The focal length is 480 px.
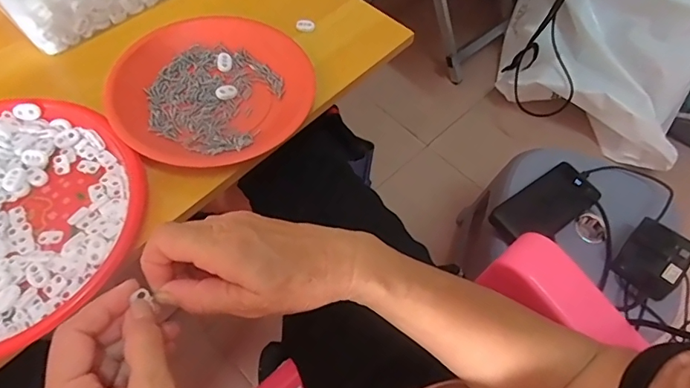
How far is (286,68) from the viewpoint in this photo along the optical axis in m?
0.511

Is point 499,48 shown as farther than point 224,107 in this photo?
Yes

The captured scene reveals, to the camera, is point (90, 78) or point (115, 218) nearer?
point (115, 218)

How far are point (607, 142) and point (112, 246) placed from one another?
3.317 feet

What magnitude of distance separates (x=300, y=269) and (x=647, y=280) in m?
0.498

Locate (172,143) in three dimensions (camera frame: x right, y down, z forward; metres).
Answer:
(-0.162, -0.048, 0.461)

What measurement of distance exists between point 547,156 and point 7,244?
2.139 feet

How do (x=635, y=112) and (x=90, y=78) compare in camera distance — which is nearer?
(x=90, y=78)

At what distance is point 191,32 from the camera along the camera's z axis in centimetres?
51.5

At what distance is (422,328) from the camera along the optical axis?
1.120 ft

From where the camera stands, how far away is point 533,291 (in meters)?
0.411

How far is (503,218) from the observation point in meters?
0.643

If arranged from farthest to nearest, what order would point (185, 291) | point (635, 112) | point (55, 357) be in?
point (635, 112) > point (185, 291) > point (55, 357)

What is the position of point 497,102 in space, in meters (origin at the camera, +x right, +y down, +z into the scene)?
(0.363, -0.216, 1.118)

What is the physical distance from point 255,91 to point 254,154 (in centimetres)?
8.3

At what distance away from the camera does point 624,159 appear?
1.023 meters

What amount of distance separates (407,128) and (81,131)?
756mm

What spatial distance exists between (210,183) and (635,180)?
1.890 feet

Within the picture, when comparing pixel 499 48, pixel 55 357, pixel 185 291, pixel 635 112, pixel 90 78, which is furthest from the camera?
pixel 499 48

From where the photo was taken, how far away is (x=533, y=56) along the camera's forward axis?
3.343 feet

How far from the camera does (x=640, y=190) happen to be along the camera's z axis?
65.9 centimetres

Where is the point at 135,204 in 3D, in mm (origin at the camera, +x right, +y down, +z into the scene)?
(-179, 9, 422)

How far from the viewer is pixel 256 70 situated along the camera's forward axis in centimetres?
51.6
